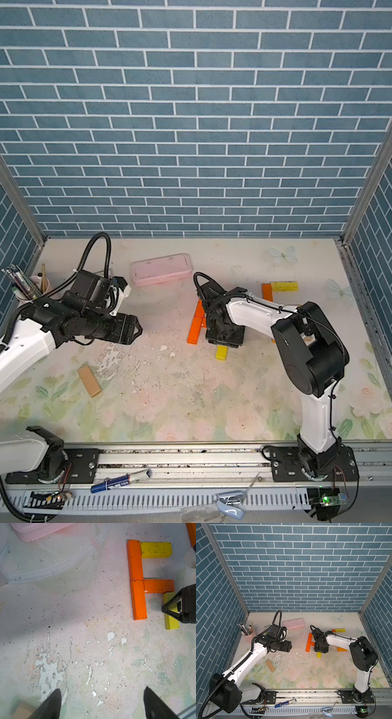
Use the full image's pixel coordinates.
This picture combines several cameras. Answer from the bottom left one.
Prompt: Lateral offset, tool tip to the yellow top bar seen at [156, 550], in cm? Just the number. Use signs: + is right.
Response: 13.4

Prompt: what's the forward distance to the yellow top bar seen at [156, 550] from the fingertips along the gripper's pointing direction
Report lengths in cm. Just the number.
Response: 26.2

